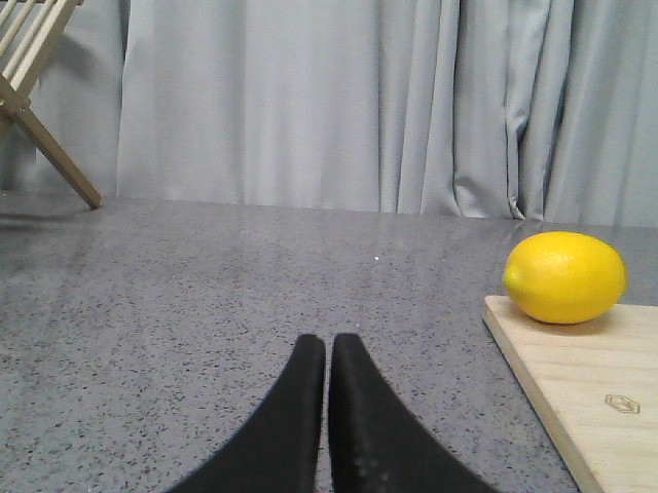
> Tell me: the lemon at x=565, y=276 or the grey speckled countertop at x=226, y=298, which is nearer the camera?
lemon
> Which object has the greater depth, the spot at x=374, y=466 or the spot at x=23, y=364?
spot at x=23, y=364
> Please report the distance between the lens and the spot at x=467, y=87. I need it in centimeters.
67.6
> Which is nearer to us in this shot, the spot at x=446, y=401 or the spot at x=327, y=312?
spot at x=446, y=401
> Judging by depth only, is the spot at x=256, y=368 nearer to the viewer than the spot at x=567, y=159?
yes
> Estimate, in the real 3D scene, the distance from the lemon at x=565, y=276 to the grey speckled countertop at x=226, y=298. I need it in centimeters.
25.6
